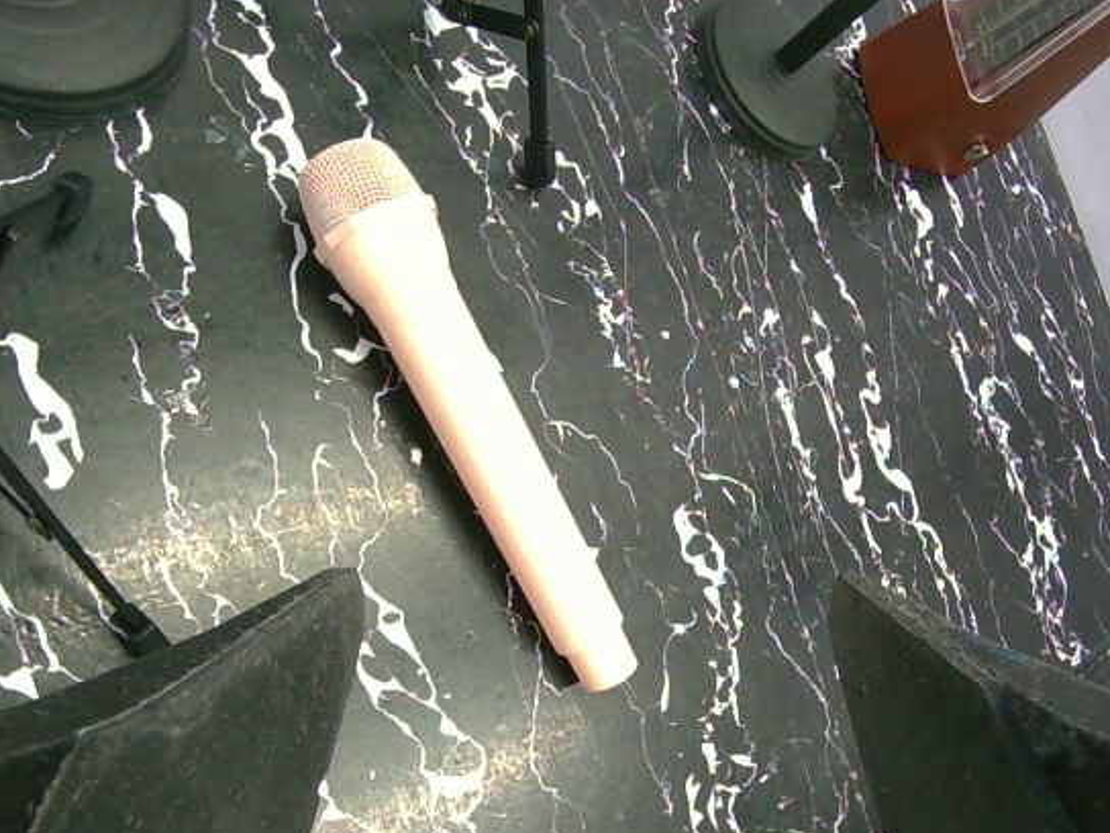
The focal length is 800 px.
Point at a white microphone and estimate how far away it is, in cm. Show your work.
Location: (372, 221)
Endpoints: (327, 151), (633, 653)
Size in pixels = sqrt((633 - 327)^2 + (653 - 151)^2) = 588 px
Real size ≈ 22.7 cm
Distance = focal length * real size / size in pixels = 800 * 22.7 / 588 = 30.9 cm
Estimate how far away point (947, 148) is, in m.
0.571
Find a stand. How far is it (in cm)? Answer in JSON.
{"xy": [52, 215], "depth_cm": 25.2}
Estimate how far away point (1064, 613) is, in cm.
57.3
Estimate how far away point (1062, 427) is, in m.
0.630
